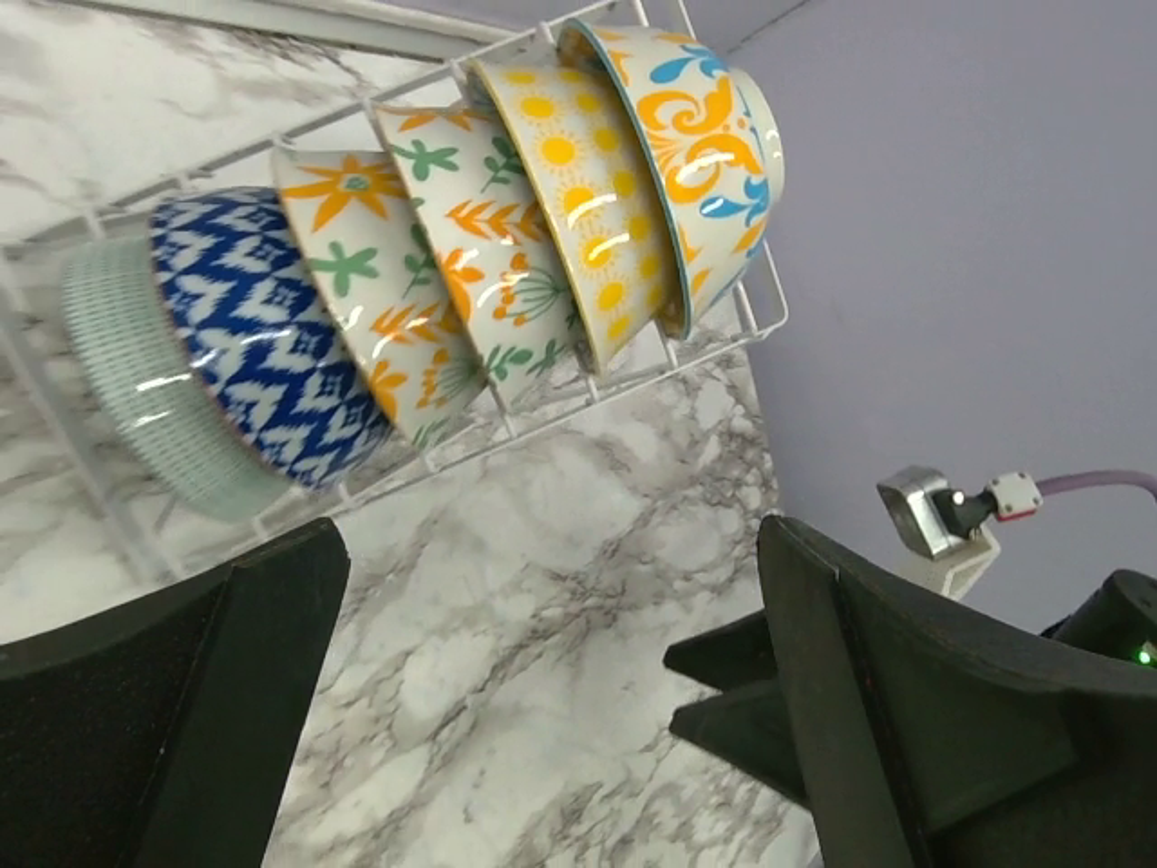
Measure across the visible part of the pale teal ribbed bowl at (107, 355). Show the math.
Real size ~ 10.4 cm
Opposite edges: (81, 247), (240, 522)
Size in pixels = sqrt((240 - 81)**2 + (522 - 247)**2) = 318 px
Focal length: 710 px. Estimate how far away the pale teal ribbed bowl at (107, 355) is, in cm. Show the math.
Depth = focal length * real size / size in pixels = 710 * 10.4 / 318 = 23.2 cm
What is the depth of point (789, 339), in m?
0.690
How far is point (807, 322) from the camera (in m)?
0.672
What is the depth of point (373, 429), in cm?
24.7
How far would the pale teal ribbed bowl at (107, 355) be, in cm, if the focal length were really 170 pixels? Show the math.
Depth = focal length * real size / size in pixels = 170 * 10.4 / 318 = 5.6 cm
